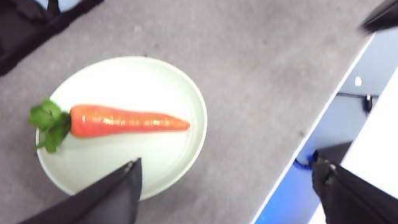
gap fingertips the plate at pixel (166, 144) - 12.4 inches
